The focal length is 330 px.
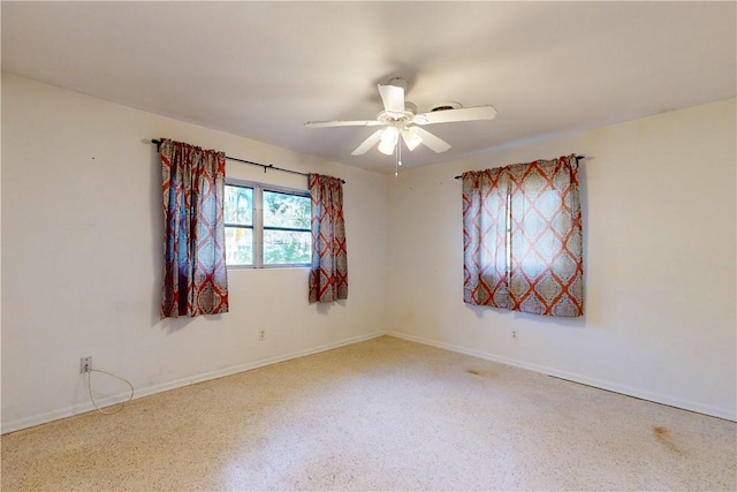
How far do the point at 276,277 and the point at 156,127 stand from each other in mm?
1738

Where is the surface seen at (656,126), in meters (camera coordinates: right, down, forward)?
(2.35, -0.97, 2.72)

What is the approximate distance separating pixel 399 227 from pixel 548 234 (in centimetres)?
196

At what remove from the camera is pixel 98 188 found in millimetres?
2512

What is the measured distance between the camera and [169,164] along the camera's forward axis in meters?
2.76

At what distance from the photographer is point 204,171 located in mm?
2955

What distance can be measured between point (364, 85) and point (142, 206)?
6.63 ft

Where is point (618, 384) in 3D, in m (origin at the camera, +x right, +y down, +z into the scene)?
(2.15, 1.19, 2.87)

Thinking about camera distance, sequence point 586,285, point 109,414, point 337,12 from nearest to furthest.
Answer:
point 337,12 → point 109,414 → point 586,285

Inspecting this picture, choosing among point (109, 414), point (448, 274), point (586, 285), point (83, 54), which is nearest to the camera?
point (83, 54)

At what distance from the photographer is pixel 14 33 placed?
1.77 m

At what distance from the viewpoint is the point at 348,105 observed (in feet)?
8.35

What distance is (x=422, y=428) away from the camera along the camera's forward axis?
7.36 ft

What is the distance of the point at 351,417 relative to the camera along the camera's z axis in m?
2.37

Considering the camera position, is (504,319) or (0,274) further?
(504,319)

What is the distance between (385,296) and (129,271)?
3.06 meters

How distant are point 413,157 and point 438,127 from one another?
96 centimetres

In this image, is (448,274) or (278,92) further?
(448,274)

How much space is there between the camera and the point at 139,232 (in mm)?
2701

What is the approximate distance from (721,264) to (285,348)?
3.83 metres

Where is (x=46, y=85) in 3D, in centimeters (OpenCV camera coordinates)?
(-221, -110, 230)

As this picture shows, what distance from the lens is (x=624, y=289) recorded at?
2857 mm

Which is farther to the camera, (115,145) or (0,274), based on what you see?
(115,145)
